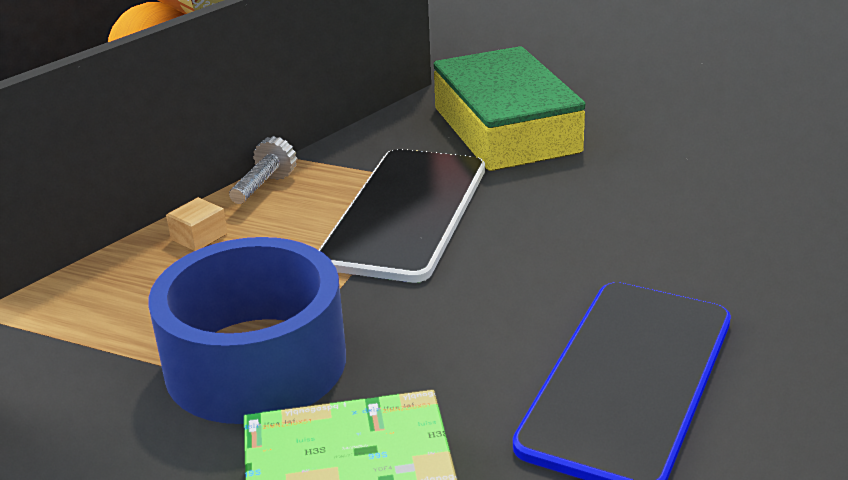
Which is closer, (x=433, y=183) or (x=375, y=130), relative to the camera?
(x=433, y=183)

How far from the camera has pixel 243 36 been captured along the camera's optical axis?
68.9 cm

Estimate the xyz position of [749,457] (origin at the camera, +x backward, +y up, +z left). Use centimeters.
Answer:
(-48.6, -9.9, -14.8)

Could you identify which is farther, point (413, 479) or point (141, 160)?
point (141, 160)

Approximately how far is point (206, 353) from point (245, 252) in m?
0.083

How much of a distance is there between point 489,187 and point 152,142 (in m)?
0.217

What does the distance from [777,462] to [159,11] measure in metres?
0.526

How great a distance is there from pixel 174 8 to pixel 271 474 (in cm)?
42.5

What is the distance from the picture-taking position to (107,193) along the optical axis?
2.130 feet

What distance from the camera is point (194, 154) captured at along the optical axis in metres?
0.691

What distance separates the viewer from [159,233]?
2.207 feet

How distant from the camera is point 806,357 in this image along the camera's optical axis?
544 millimetres

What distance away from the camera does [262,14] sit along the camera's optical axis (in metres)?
0.695

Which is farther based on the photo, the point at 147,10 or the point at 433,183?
the point at 147,10

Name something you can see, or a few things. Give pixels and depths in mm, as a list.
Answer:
- bolt (267, 165): 705 mm
- phone (624, 386): 518 mm

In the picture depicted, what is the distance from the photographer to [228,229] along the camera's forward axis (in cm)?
67.3

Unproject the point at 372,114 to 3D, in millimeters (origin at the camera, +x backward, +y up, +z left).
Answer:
(-808, 95, 39)

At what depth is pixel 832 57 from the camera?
33.98 inches
